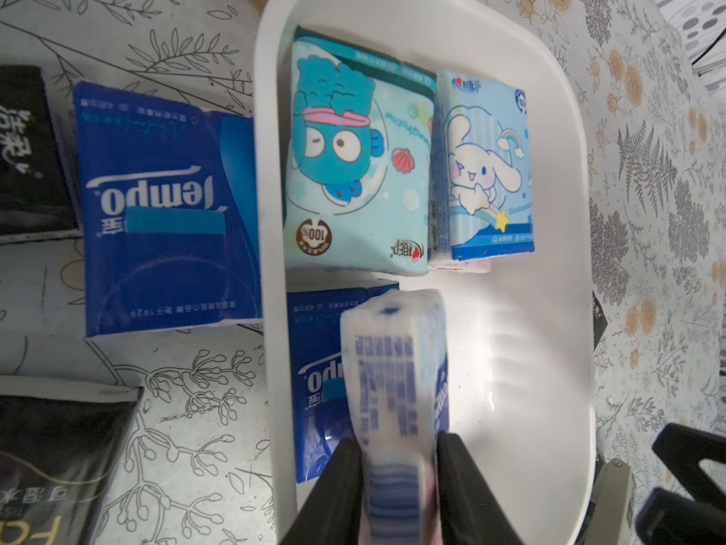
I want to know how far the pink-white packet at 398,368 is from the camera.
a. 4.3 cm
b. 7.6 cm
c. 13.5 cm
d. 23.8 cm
b
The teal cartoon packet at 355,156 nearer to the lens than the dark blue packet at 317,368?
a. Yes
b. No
a
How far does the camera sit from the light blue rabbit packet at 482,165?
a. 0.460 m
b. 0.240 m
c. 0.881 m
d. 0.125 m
d
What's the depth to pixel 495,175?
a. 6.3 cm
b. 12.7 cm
b
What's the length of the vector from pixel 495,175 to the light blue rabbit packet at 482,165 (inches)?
0.3 in
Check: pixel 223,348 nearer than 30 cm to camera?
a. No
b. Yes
b
